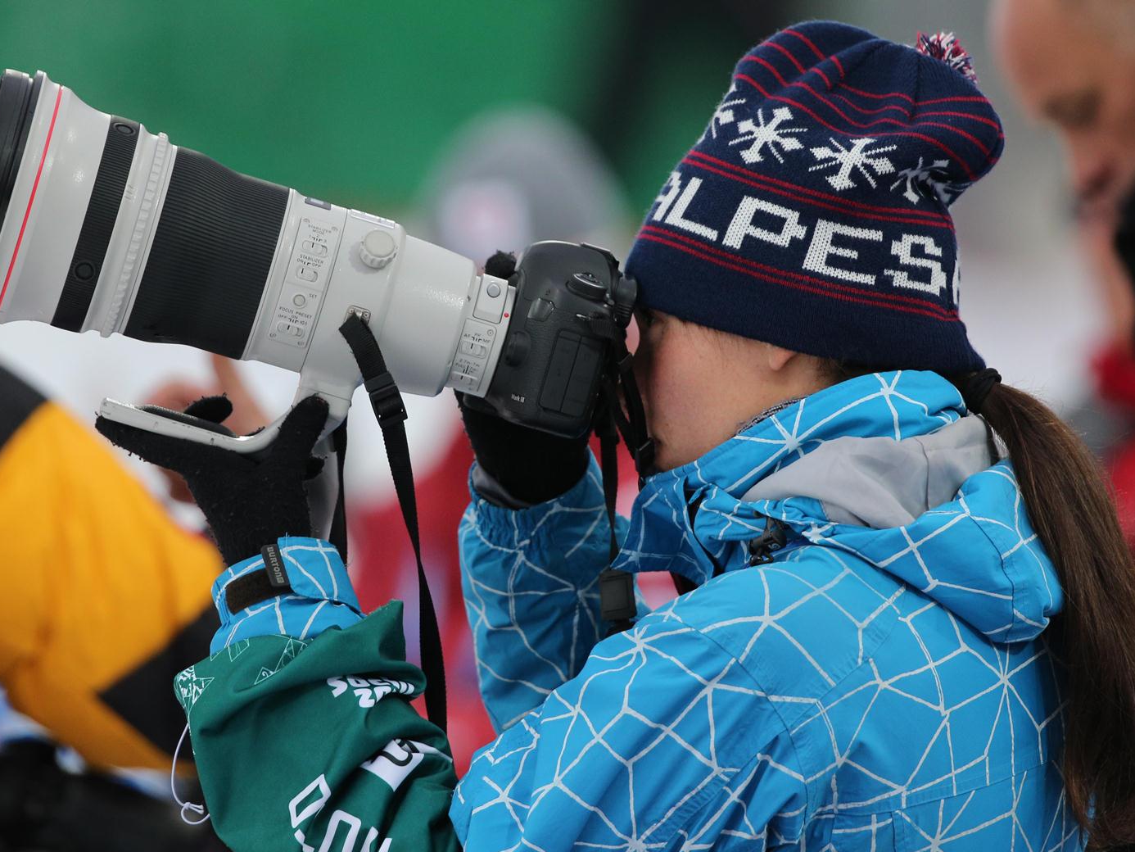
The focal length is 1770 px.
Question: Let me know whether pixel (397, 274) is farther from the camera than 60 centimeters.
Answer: yes

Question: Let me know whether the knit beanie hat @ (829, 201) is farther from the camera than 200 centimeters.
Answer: no

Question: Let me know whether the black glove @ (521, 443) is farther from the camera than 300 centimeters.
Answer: no

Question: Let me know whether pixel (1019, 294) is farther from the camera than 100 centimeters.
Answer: yes

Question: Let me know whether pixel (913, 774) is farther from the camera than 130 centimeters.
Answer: no

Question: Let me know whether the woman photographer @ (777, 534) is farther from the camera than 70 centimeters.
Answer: yes

